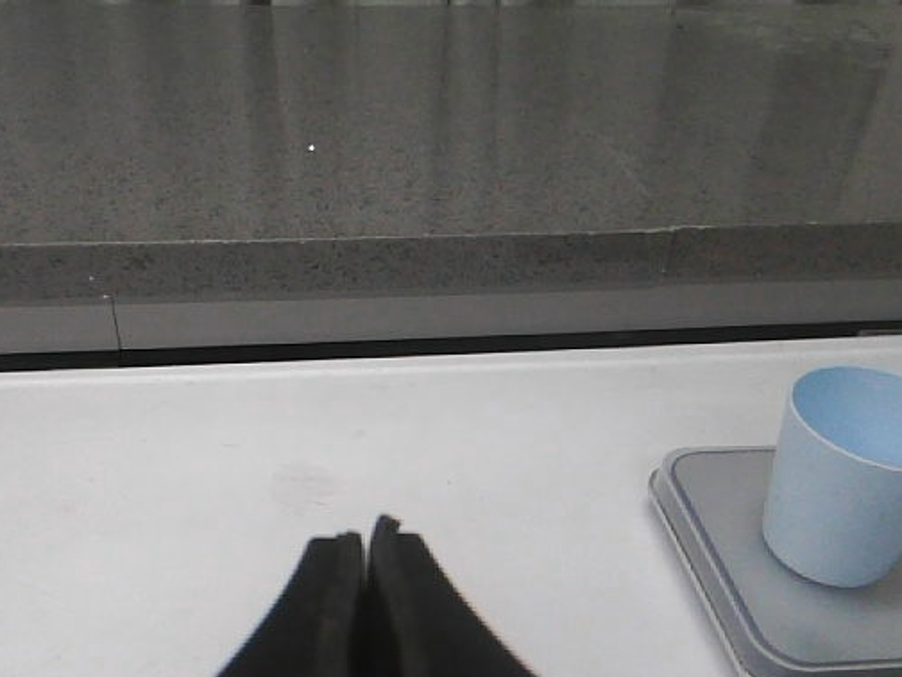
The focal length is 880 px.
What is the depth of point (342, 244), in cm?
56.1
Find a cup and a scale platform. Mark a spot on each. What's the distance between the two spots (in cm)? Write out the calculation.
Cup: at (849, 505), depth ≈ 37.6 cm
Scale platform: at (833, 661), depth ≈ 37.9 cm
Gap in the image plane ≈ 6.7 cm
Depth gap = 37.9 - 37.6 = 0.3 cm
Total distance = sqrt(gap in the image plane^2 + depth gap^2) = sqrt(6.7^2 + 0.3^2) = 6.7 cm
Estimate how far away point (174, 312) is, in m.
0.592
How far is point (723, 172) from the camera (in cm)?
65.7
